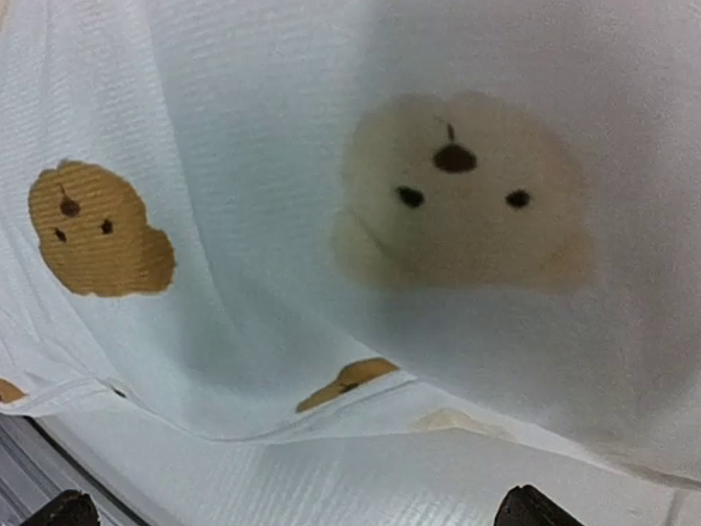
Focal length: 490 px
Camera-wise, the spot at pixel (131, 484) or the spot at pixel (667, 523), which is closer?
spot at pixel (667, 523)
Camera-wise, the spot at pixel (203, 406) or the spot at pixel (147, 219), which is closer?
spot at pixel (147, 219)
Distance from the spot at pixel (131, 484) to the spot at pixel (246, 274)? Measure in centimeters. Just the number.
16.3
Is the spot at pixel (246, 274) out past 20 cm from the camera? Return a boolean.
False
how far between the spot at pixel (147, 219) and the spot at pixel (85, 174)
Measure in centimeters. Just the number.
1.8
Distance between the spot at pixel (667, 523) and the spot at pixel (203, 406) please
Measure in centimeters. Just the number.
16.8
